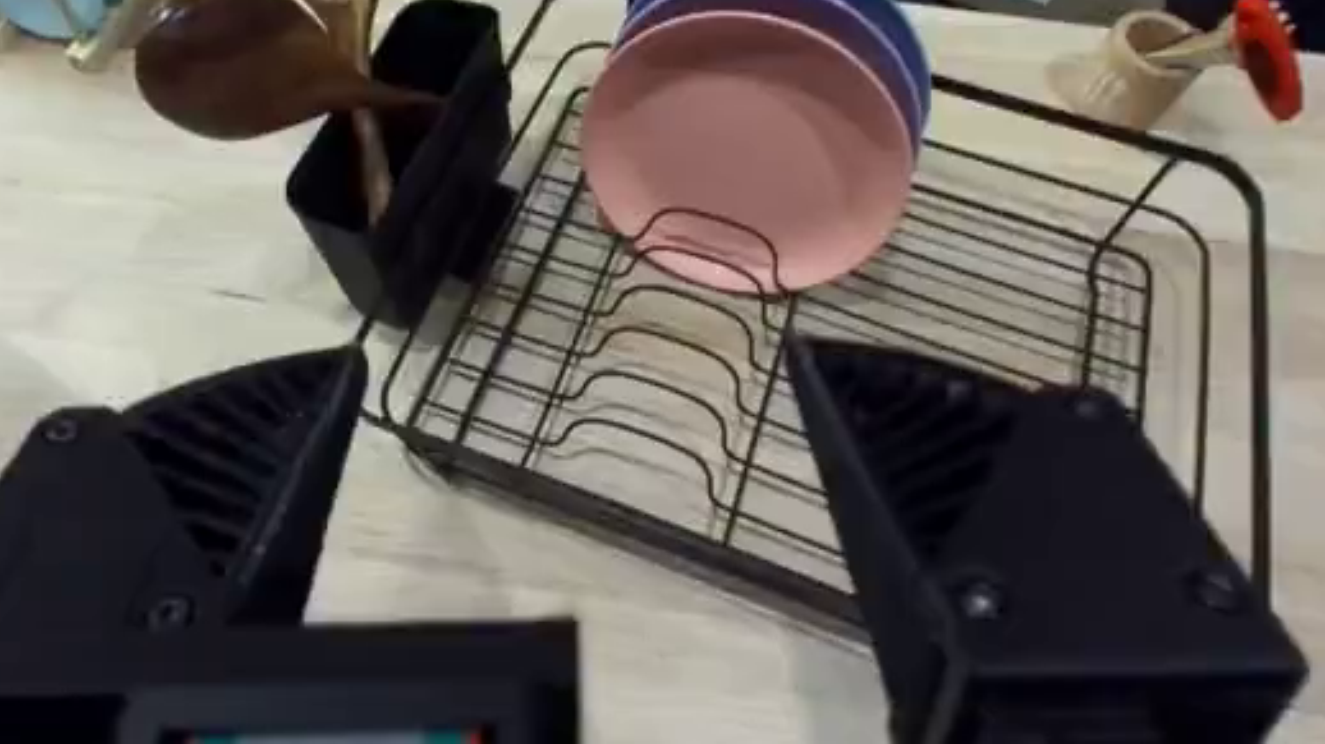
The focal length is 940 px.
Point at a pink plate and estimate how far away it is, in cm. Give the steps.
Position in the image: (743, 129)
Opposite edges: (586, 107), (903, 197)
Apparent span = √((903 − 586)² + (197 − 107)²) = 330 px
Real span ≈ 17.2 cm
Distance from the camera = focal length × real span ÷ apparent span = 940 × 17.2 ÷ 330 = 49.0 cm
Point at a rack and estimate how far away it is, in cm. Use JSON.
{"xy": [589, 389], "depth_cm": 52.1}
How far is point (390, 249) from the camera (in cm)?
44.4
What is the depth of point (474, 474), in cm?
48.1
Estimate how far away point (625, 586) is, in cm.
47.0
